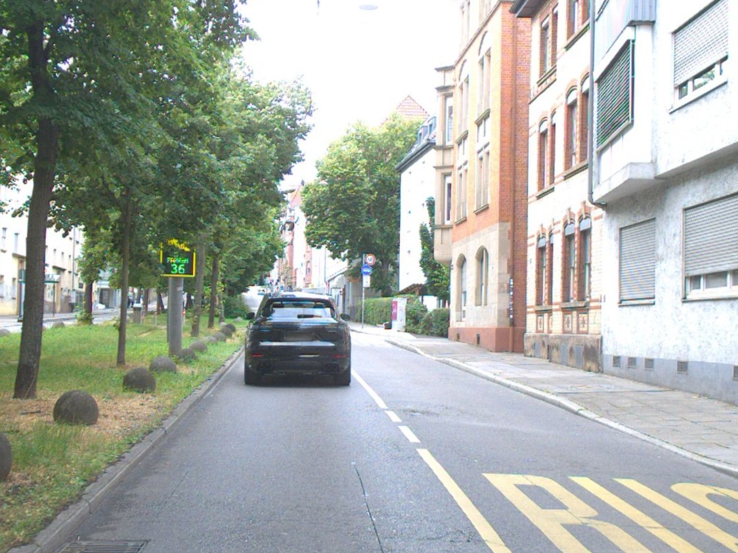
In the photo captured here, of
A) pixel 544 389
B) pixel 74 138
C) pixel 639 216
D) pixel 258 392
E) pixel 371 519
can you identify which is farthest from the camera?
pixel 639 216

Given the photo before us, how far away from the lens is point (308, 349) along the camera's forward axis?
18342 mm

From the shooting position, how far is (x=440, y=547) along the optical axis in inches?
265

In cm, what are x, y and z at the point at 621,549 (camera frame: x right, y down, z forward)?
(162, 167, 680)

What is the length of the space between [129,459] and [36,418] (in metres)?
2.80

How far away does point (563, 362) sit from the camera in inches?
1050

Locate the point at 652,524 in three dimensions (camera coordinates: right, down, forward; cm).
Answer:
(206, 172, 771)

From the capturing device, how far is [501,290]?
1382 inches

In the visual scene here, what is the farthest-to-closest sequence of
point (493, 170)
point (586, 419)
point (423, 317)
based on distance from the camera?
point (423, 317)
point (493, 170)
point (586, 419)

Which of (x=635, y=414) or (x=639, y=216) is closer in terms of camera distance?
(x=635, y=414)

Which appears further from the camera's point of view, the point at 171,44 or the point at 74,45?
the point at 171,44

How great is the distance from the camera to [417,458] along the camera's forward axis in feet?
34.4

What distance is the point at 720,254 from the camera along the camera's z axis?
56.8ft

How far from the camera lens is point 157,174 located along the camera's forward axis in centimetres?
2075

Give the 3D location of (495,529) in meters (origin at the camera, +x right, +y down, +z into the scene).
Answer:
(0.86, 1.65, 7.25)

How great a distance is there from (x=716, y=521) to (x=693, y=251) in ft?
36.6

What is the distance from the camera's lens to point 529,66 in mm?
35509

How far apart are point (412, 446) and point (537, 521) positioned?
390cm

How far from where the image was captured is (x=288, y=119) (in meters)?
35.0

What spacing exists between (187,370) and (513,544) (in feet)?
46.3

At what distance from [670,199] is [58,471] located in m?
13.9

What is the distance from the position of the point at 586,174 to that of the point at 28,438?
57.8 ft
